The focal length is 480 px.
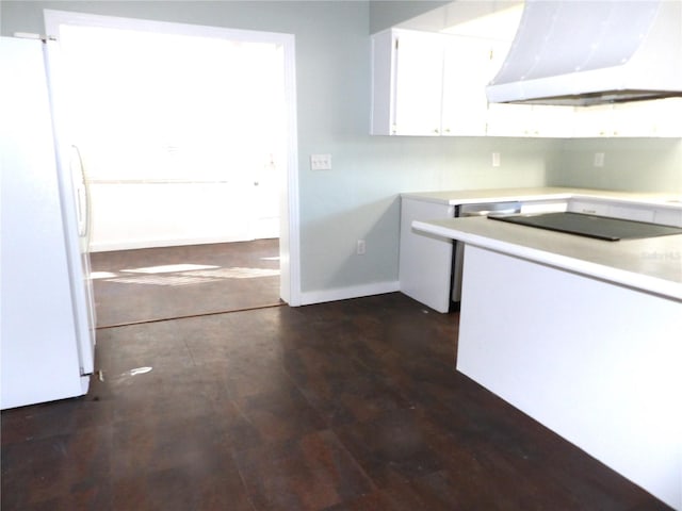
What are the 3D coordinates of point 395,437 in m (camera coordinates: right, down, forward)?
(0.24, 0.80, 2.10)

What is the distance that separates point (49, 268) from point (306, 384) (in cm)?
138

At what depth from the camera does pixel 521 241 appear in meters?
1.86

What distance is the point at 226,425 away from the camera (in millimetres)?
2189

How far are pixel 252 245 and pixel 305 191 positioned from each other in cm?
284

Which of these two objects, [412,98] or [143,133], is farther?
[143,133]

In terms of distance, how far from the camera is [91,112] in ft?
18.5

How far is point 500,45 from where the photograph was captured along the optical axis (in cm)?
373

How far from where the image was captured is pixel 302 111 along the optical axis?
3.53m

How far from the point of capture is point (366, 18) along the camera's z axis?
3613 mm

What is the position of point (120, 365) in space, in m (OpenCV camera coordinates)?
(-1.28, 0.64, 2.79)

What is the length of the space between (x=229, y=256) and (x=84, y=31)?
8.88ft

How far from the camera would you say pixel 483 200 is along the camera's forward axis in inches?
141

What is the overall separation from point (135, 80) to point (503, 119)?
14.3 feet

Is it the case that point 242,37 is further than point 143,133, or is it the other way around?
point 143,133

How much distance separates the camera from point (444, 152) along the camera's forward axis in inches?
163

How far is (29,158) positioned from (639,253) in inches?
97.9

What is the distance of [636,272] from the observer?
1407 mm

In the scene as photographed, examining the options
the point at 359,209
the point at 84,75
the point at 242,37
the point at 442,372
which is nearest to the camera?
the point at 442,372

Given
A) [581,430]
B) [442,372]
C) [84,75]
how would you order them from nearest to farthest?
[581,430], [442,372], [84,75]

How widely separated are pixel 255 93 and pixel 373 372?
4936mm

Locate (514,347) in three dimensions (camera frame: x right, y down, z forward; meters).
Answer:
(0.82, 0.43, 2.25)

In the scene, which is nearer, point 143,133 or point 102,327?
point 102,327
